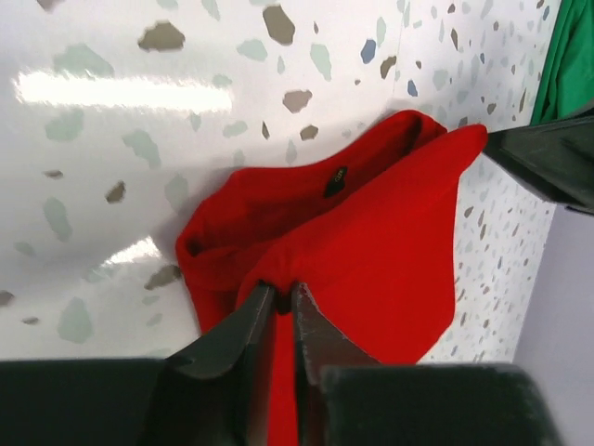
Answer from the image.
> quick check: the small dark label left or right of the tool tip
right
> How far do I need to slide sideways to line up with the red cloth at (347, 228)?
right 30 millimetres
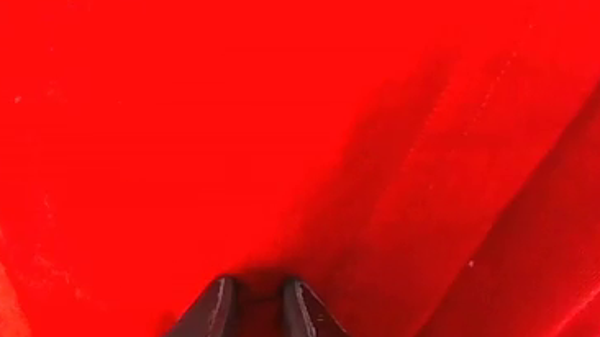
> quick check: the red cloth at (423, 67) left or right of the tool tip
right
